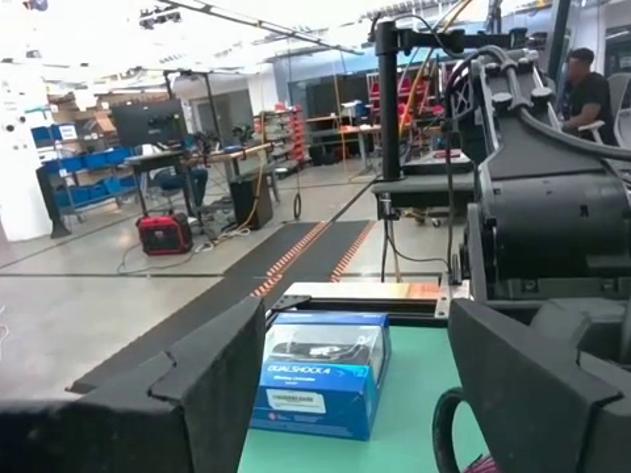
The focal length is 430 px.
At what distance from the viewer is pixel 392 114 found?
1.105 m

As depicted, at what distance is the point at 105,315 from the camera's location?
3.025 m

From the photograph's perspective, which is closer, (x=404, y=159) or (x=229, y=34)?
(x=404, y=159)

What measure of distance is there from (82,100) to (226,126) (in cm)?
184.8

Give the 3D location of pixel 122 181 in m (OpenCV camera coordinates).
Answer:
(-2.453, -0.693, 5.431)

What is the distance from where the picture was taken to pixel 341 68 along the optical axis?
18.203ft

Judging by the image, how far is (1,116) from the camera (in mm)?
4891

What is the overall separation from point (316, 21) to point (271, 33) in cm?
58.1

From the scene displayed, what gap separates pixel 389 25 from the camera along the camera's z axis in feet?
3.403

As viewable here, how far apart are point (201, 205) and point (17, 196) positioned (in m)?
2.352

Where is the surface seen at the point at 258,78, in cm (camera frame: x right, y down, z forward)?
(-74.9, -207.0, 557.8)

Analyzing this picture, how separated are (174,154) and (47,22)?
8.298ft

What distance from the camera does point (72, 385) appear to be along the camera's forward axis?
87.22 inches

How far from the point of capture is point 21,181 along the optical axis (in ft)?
16.644

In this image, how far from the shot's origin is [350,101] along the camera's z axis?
5.558 meters

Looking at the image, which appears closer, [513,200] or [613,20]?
[513,200]

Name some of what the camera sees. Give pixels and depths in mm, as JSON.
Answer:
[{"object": "blue box", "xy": [324, 375], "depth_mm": 507}]

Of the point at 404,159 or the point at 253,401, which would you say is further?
the point at 404,159
